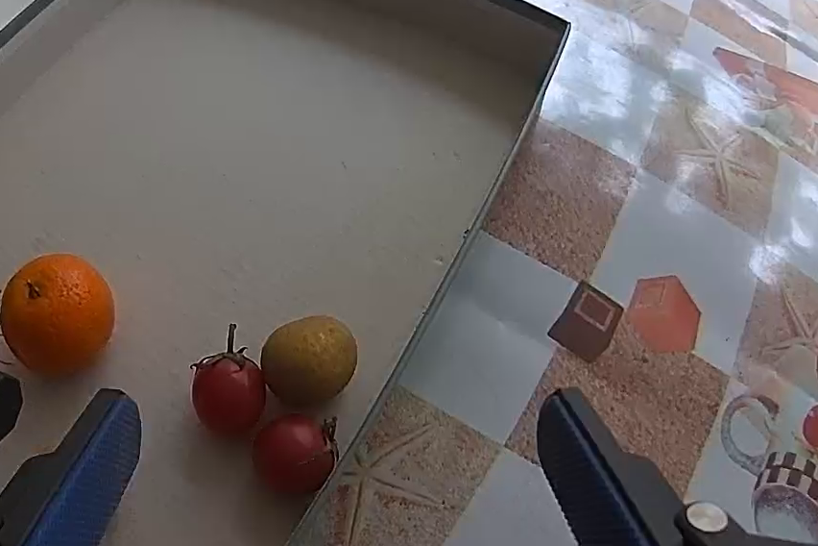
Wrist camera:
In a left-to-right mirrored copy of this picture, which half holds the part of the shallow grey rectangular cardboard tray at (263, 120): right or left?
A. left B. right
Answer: B
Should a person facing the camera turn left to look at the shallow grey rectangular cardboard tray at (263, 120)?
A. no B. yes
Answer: A
